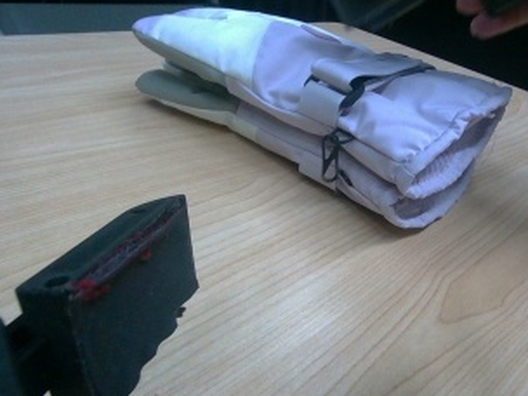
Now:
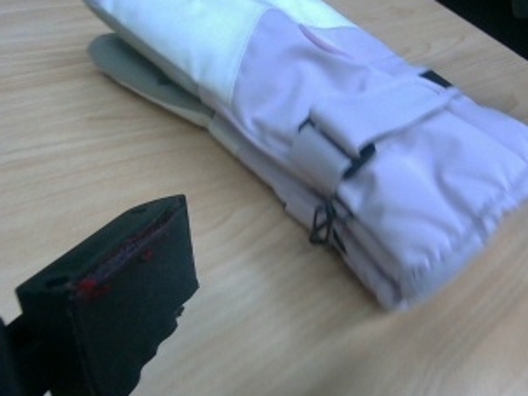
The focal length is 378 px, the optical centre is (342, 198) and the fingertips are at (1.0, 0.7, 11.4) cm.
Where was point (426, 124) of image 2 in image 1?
[404, 77]
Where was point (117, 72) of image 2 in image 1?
[159, 92]
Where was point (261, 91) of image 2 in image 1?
[274, 70]
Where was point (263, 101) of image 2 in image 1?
[276, 78]
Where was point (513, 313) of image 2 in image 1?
[512, 241]
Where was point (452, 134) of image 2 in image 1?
[427, 83]
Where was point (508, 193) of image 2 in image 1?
[474, 107]
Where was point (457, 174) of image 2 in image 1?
[433, 104]
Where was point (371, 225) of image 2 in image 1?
[366, 137]
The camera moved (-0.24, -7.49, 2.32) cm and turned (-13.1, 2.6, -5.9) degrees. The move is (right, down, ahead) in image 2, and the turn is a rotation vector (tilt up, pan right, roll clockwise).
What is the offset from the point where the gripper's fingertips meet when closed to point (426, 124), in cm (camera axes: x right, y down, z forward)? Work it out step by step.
In image 1: (404, 77)
Lens distortion: small
Without the rotation = (404, 77) rotated by (13.1, -2.6, 5.9) degrees = (410, -19)
Parallax in y = -19 - 124 = -143 px
Pixels from centre = -19 - 198 = -217 px
Depth = (focal length * move down - pixels from centre * move ahead) / parallax = (378 * (-7.49) - (-217) * 2.32) / (-143) = (-2831.22 - (-503.44)) / (-143) = -2327.78 / (-143) = 16.3 cm
Right of the camera = (x - centre x) * depth / focal length = (426 - 342) * 16.3 / 378 = 3.6 cm
Down from the camera = (y - centre y) * depth / focal length = (124 - 198) * 16.3 / 378 = -3.2 cm
Offset = (right, down, depth) - fingertips = (3.6, -3.2, 16.3) - (1.0, 0.7, 11.4) = (2.6, -3.9, 4.9) cm
Is that point where the fingertips would close? no
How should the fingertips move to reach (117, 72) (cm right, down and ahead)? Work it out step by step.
In image 1: (159, 92)
Lens distortion: small
Without the rotation = (159, 92) rotated by (13.1, -2.6, 5.9) degrees = (135, -36)
Parallax in y = -36 - 72 = -108 px
Pixels from centre = -36 - 198 = -234 px
Depth = (focal length * move down - pixels from centre * move ahead) / parallax = (378 * (-7.49) - (-234) * 2.32) / (-108) = (-2831.22 - (-542.88)) / (-108) = -2288.34 / (-108) = 21.2 cm
Right of the camera: about -12.8 cm
Down from the camera: about -7.2 cm
Offset = (right, down, depth) - fingertips = (-12.8, -7.2, 21.2) - (1.0, 0.7, 11.4) = (-13.8, -7.9, 9.8) cm
Is that point where the fingertips would close? no
